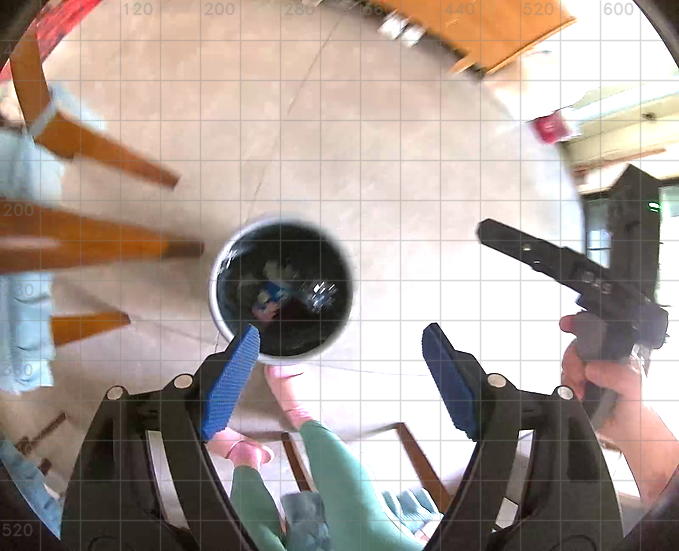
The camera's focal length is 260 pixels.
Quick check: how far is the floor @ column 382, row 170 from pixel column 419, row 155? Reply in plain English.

The straight-line distance between the floor @ column 382, row 170 and pixel column 419, row 155 is 5.8 inches.

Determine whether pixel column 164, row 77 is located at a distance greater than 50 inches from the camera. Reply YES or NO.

NO.

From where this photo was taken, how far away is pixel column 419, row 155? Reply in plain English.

The z-distance from the camera to pixel column 419, row 155 is 28.2 inches.

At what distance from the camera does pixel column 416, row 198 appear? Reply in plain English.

The estimated depth of pixel column 416, row 198 from the camera is 27.8 inches.

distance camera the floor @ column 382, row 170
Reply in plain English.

The photo places the floor @ column 382, row 170 at a depth of 26.8 inches.

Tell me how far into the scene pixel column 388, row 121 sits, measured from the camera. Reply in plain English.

The z-distance from the camera to pixel column 388, row 121 is 27.2 inches.

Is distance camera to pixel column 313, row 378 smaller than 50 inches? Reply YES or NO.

YES.

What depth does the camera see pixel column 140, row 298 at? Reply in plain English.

From where the picture was taken, pixel column 140, row 298 is about 19.2 inches away.

